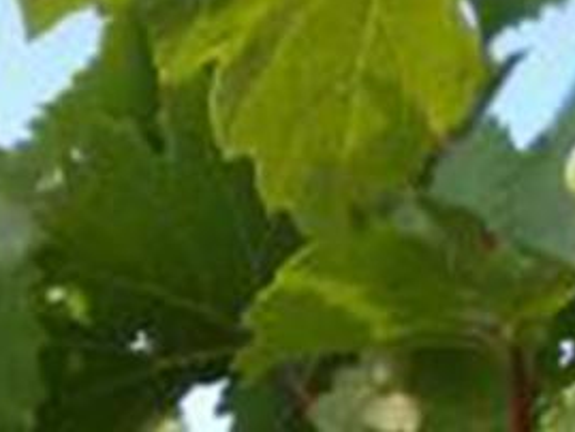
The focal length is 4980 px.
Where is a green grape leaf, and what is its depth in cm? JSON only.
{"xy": [400, 291], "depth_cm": 71.9}
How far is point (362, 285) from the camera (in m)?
0.710
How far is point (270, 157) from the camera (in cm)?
67.8
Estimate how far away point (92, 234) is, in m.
0.788
